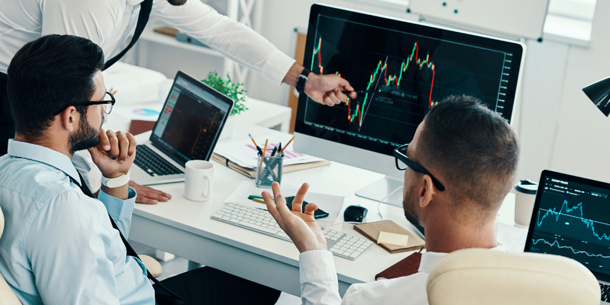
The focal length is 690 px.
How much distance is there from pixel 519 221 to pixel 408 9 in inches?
81.0

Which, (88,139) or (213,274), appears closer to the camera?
(88,139)

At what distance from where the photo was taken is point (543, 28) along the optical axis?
333cm

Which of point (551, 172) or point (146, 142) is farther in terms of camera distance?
point (146, 142)

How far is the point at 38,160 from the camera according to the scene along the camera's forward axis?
1.33 m

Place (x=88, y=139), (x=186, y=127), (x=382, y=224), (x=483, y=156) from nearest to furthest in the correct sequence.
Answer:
(x=483, y=156)
(x=88, y=139)
(x=382, y=224)
(x=186, y=127)

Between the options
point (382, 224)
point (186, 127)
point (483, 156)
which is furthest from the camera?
point (186, 127)

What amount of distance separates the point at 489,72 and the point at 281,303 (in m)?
1.31

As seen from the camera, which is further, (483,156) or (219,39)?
(219,39)

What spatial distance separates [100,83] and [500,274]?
3.03 ft

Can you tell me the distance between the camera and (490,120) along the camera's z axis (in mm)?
1184

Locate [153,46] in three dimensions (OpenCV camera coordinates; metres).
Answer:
(-1.02, -0.71, 4.72)

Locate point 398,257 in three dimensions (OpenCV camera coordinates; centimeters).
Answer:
(22, 25, 166)

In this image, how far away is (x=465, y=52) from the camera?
1.83 meters

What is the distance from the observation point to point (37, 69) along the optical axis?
132 cm

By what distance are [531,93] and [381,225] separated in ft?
7.19

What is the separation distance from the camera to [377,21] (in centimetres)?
192

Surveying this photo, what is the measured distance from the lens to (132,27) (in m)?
2.15

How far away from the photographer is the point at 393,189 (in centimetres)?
207

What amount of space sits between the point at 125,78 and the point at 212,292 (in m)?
2.00

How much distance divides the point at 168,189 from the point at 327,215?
0.46m

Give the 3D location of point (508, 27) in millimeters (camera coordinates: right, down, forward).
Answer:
(1017, -624, 3404)

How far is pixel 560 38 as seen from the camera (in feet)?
11.5
